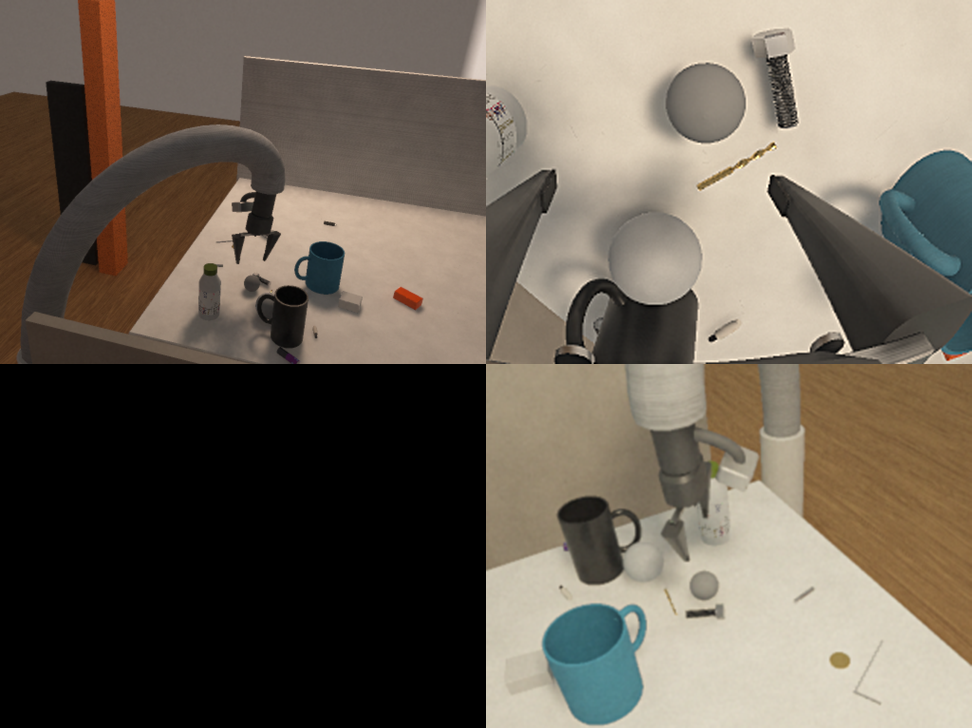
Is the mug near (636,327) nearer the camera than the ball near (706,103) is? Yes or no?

no

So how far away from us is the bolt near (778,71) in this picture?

0.173 metres

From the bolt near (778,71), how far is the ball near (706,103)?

0.046 metres

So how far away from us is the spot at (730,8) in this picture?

0.169 metres

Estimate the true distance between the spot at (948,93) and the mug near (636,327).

0.246 metres

